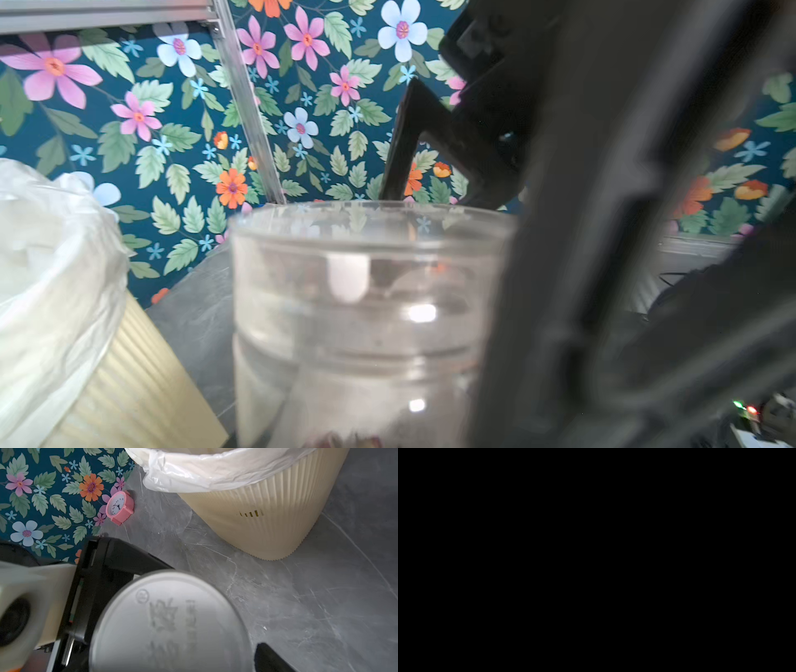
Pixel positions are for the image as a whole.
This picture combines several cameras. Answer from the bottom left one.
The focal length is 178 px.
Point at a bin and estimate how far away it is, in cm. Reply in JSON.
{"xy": [268, 528], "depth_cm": 22.7}
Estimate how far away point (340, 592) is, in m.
0.30
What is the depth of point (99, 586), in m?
0.13
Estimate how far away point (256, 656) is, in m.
0.09
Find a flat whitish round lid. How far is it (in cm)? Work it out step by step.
Position in the image: (169, 645)
Endpoints: (91, 642), (250, 642)
Span in the image = 250 - 91 = 159 px
Physical span ≈ 6.8 cm
Depth = focal length × physical span / span in the image = 178 × 6.8 / 159 = 7.6 cm
